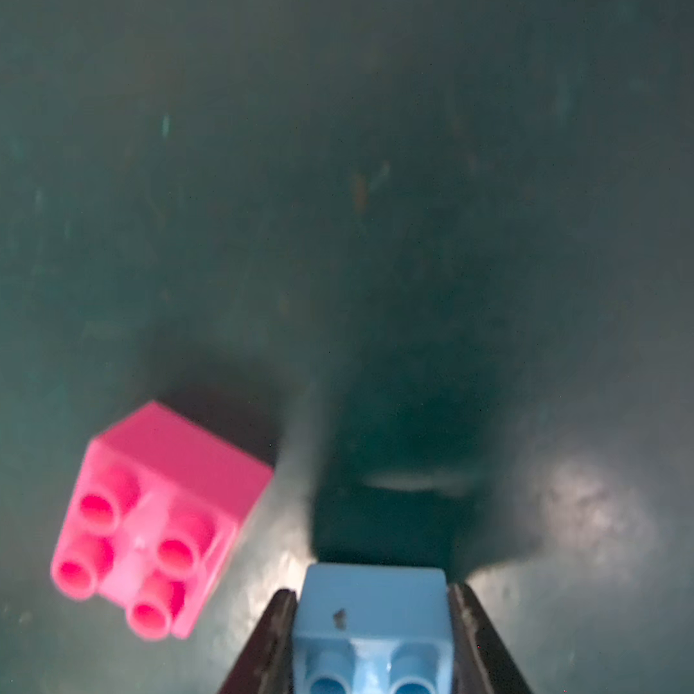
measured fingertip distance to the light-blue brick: 0.018 m
